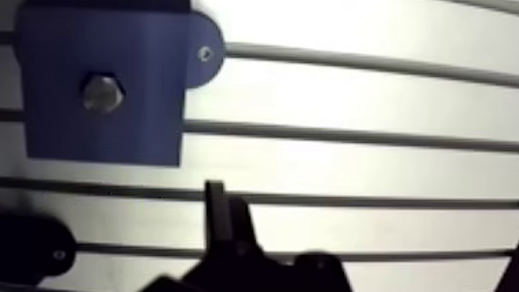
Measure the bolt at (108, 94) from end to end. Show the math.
Actual span ≈ 1.7 cm
Edge pixels: (83, 94), (123, 94)
Span in pixels = 123 − 83 = 40 px
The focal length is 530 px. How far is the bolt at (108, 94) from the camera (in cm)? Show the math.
Depth = focal length × actual span / span in pixels = 530 × 1.7 / 40 = 22.5 cm
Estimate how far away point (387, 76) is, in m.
0.30
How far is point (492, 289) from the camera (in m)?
0.39
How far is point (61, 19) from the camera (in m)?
0.22
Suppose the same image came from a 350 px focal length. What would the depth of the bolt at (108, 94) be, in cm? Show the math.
Depth = focal length × actual span / span in pixels = 350 × 1.7 / 40 = 14.9 cm
